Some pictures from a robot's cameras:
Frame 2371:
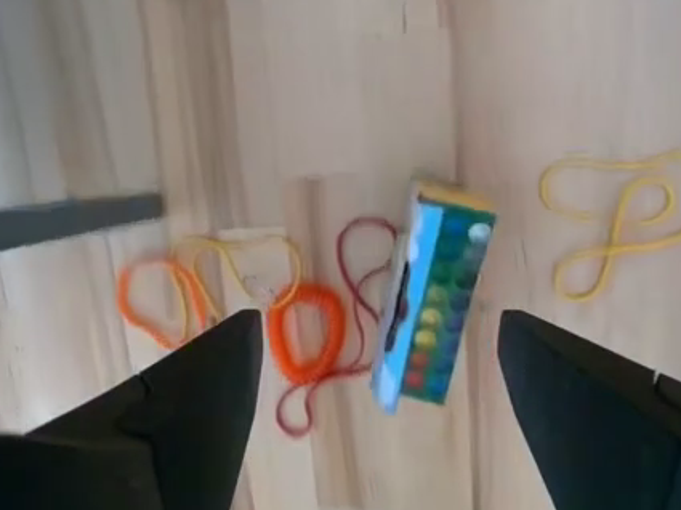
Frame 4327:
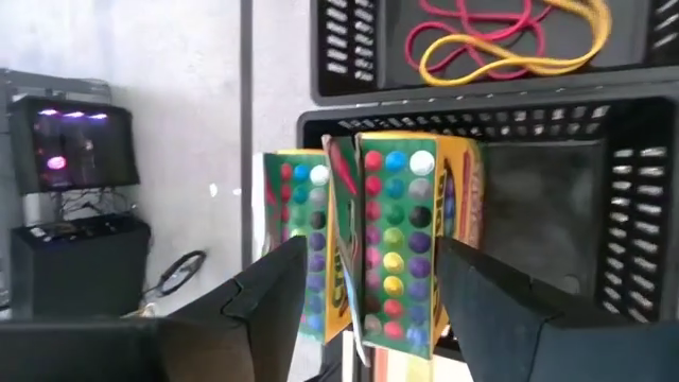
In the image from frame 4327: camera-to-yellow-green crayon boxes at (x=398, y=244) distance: 11 cm.
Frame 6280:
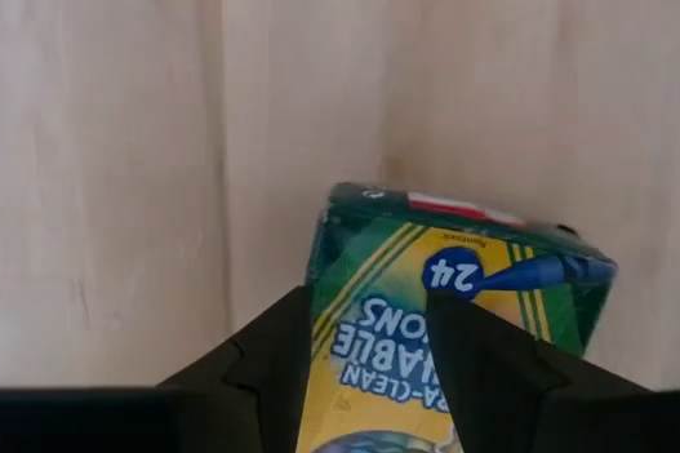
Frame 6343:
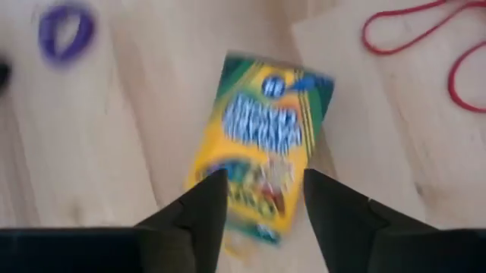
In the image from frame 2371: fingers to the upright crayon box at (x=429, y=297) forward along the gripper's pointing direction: 6 cm.
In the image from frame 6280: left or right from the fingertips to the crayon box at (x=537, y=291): Right.
